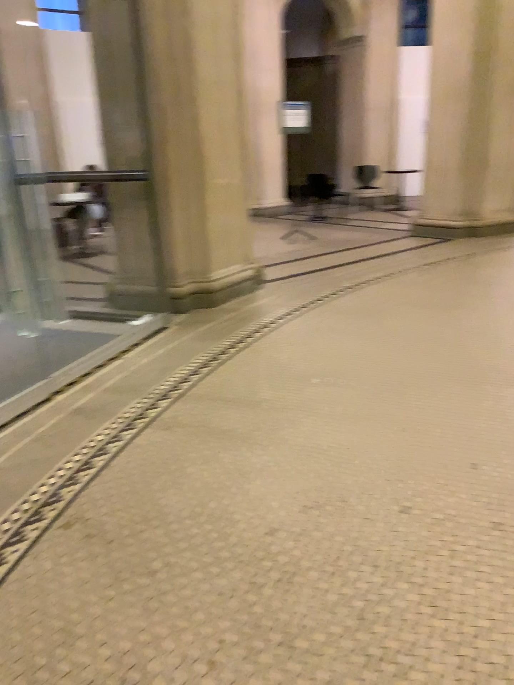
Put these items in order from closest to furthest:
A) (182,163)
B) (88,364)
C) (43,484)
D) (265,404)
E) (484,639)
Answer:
(484,639) < (43,484) < (265,404) < (88,364) < (182,163)

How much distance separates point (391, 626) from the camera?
5.34 feet

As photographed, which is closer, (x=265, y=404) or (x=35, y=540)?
(x=35, y=540)

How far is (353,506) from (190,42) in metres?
3.86

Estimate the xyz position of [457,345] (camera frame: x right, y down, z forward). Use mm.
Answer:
(1336, 68, 3758)

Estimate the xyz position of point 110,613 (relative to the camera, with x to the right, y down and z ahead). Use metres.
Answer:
(-0.44, 0.84, 1.71)

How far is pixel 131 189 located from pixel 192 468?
9.59 feet

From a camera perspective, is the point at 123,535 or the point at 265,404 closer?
the point at 123,535

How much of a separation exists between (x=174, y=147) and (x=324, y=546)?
141 inches

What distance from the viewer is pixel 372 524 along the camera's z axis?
2.06m

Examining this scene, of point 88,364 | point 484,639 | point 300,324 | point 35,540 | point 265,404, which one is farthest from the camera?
point 300,324

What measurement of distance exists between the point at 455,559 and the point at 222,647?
815mm

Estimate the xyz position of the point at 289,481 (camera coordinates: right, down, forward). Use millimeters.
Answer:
(137, 603, 2336)

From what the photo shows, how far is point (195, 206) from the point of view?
4.85m

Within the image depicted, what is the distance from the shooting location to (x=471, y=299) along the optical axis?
4715mm

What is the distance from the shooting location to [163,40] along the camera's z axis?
4332mm

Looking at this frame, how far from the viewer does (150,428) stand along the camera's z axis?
111 inches

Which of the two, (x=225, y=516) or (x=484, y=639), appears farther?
(x=225, y=516)

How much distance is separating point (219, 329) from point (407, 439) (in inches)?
77.6

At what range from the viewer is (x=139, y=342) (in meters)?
4.03

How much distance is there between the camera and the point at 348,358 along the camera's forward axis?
359cm

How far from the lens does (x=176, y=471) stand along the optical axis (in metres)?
2.44

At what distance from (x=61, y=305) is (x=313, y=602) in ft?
12.3
